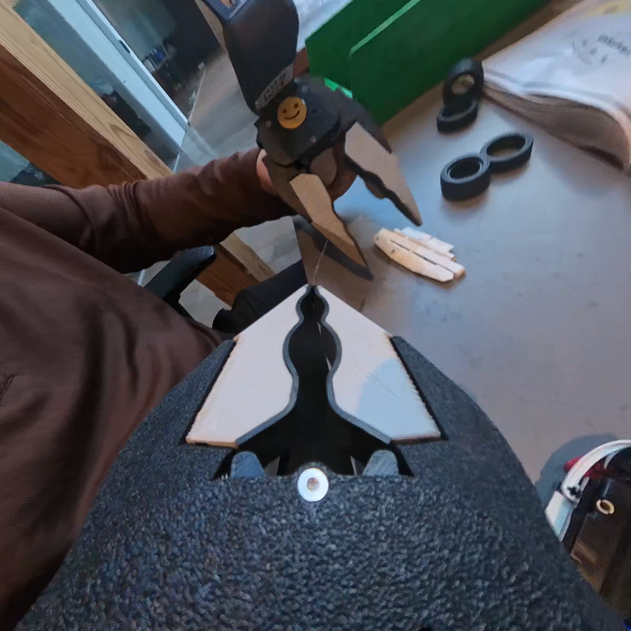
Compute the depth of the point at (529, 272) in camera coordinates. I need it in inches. 8.1 in
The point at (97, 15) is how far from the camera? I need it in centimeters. 336.8 cm
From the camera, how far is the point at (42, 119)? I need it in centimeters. 57.5 cm
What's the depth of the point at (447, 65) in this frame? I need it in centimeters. 36.9 cm
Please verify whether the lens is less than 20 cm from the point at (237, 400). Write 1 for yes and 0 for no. 1
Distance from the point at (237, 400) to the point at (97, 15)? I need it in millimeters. 5756 mm
